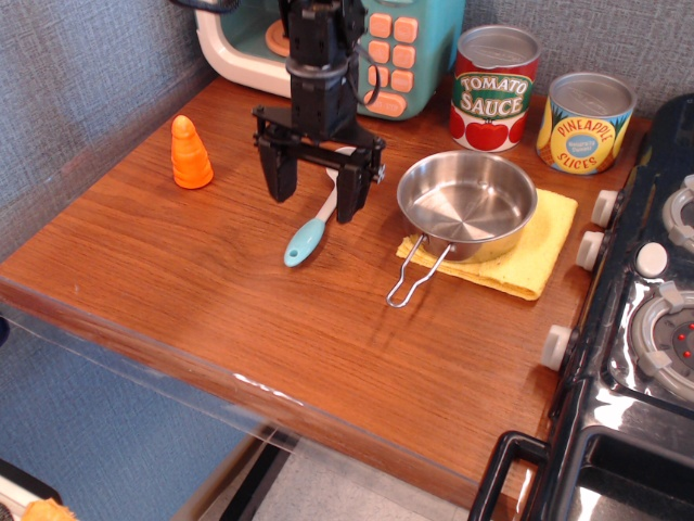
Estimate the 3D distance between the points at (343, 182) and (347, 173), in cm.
0.9
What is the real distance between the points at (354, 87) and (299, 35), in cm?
6.1
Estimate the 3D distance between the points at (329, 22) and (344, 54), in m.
0.037
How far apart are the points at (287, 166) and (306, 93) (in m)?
0.074
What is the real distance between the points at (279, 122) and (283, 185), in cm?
5.4
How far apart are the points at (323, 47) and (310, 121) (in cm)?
5.2
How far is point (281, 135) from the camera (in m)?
0.470
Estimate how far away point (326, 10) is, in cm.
39.3
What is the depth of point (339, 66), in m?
0.412
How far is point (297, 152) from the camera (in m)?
0.464
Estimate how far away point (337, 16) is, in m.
0.397
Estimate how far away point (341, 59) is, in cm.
42.1
